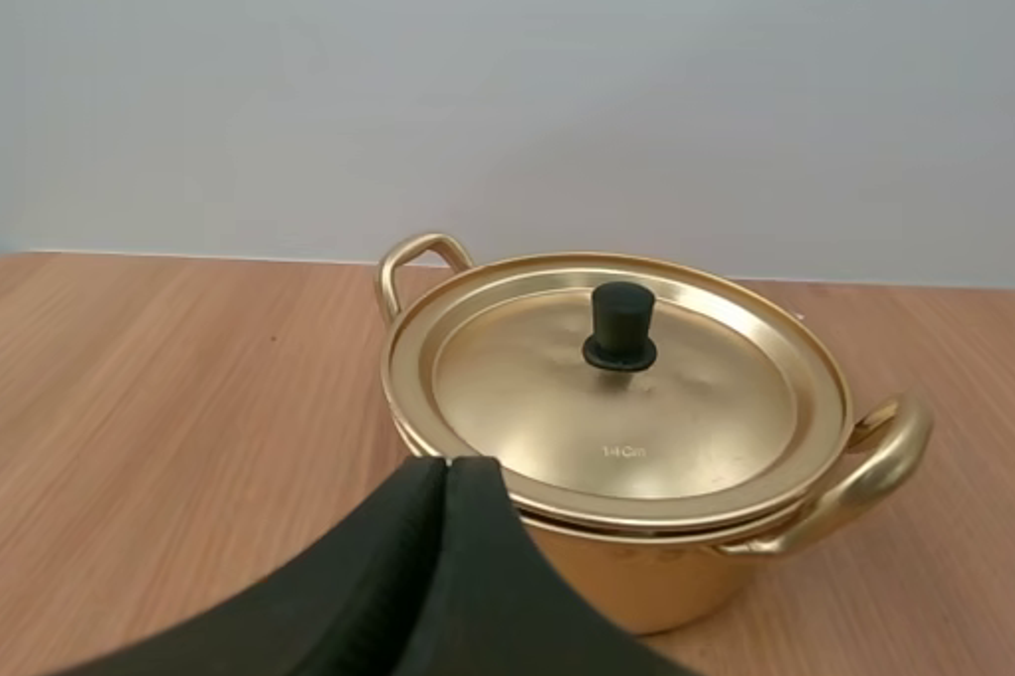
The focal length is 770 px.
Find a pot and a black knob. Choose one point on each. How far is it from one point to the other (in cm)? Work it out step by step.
Pot: pixel (673, 435), depth ≈ 24.7 cm
Black knob: pixel (621, 345), depth ≈ 27.1 cm
Difference across the image ≈ 3.0 cm
Depth difference = 27.1 - 24.7 = 2.4 cm
Total distance = √(difference across the image² + depth difference²) = √(3.0² + 2.4²) = 3.8 cm
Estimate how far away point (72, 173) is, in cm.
47.4
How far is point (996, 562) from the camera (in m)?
0.30
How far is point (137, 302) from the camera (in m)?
0.45
